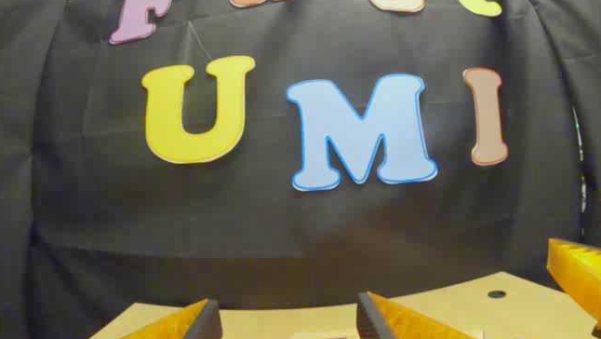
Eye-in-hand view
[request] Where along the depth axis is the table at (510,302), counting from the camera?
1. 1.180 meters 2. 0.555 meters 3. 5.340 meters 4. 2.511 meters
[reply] 2
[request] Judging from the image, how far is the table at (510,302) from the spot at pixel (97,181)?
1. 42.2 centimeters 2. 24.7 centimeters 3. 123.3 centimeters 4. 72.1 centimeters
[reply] 3
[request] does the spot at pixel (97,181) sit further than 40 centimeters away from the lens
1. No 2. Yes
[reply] 2
